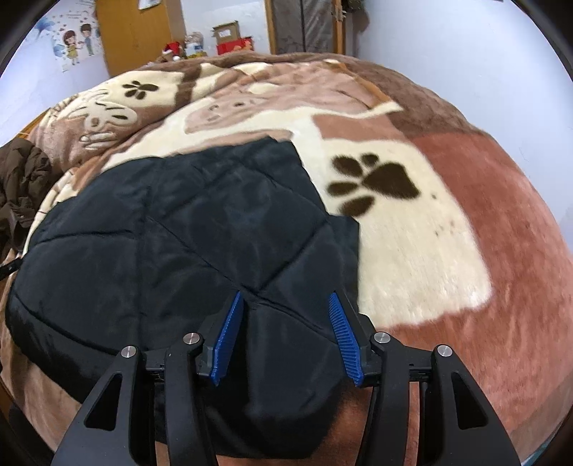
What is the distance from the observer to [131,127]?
1.632ft

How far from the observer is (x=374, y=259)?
0.199 metres

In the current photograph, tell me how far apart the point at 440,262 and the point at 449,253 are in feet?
0.051

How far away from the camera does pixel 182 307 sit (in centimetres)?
12.5

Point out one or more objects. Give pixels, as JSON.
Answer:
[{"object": "wooden door", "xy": [133, 32]}, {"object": "cardboard box", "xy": [225, 32]}]

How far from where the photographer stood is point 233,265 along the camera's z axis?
0.141 meters

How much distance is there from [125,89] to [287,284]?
793 mm

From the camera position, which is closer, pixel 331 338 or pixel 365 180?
pixel 331 338

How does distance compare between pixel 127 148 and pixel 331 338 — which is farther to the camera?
pixel 127 148

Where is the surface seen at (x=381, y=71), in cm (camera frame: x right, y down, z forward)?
(32.3, -56.5, 52.3)

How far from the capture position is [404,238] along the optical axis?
20.0 centimetres

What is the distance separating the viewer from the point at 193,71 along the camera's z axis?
0.608 meters

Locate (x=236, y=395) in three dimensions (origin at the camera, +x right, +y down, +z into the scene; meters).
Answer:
(-0.028, 0.089, 0.102)

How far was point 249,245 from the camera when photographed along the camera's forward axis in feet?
0.480

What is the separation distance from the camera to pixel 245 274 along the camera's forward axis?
0.140 m

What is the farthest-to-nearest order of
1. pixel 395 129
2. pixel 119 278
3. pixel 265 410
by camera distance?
1. pixel 395 129
2. pixel 119 278
3. pixel 265 410

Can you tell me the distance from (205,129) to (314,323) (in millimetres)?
463

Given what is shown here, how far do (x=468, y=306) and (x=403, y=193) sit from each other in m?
0.147
